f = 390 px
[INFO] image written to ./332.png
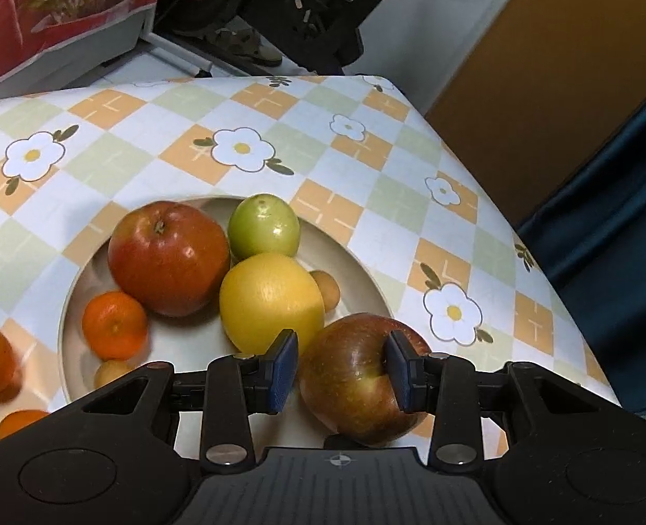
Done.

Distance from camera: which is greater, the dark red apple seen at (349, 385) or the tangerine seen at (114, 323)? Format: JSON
{"estimate": "tangerine"}

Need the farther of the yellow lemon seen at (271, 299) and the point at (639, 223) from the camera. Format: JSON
{"estimate": "point at (639, 223)"}

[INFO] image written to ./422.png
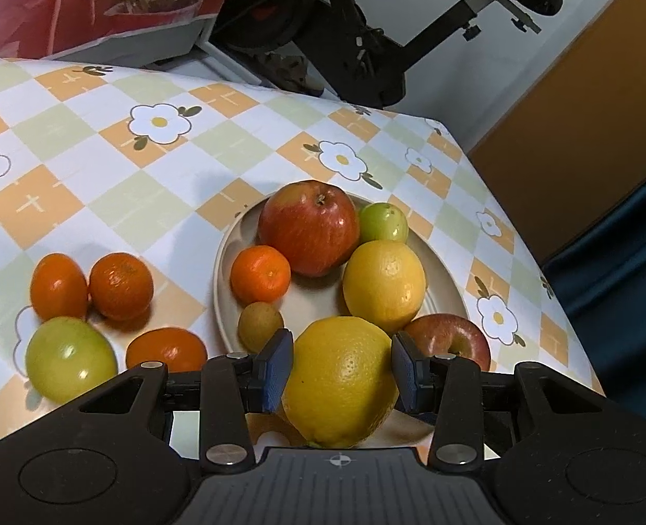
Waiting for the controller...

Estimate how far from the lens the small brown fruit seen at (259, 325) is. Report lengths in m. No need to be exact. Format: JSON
{"estimate_m": 0.21}

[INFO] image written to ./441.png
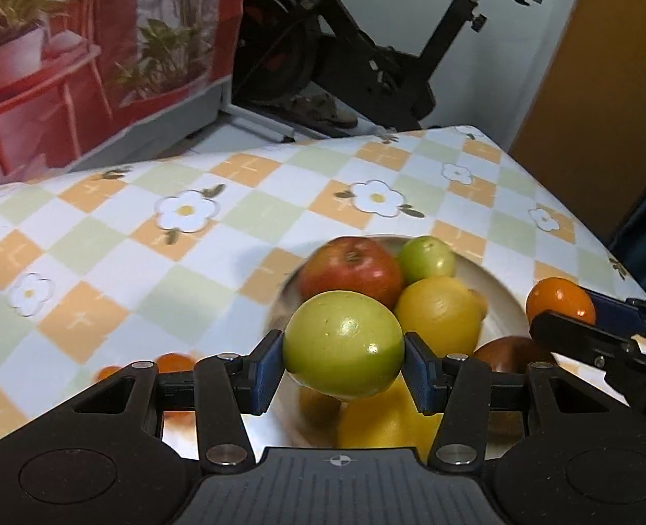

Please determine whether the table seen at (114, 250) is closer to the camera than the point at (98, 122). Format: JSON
{"estimate": true}

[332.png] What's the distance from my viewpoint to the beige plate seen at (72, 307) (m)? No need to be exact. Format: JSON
{"estimate_m": 0.18}

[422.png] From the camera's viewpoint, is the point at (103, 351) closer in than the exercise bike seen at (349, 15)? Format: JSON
{"estimate": true}

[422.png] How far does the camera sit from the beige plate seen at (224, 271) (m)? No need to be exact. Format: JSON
{"estimate_m": 0.23}

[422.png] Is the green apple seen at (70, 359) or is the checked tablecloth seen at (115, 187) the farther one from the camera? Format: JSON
{"estimate": "checked tablecloth"}

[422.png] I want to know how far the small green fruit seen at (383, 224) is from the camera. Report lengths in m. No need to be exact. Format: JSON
{"estimate_m": 0.28}

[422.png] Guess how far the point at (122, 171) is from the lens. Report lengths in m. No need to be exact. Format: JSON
{"estimate_m": 0.26}

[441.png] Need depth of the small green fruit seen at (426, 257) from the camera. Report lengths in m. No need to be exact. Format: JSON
{"estimate_m": 0.27}

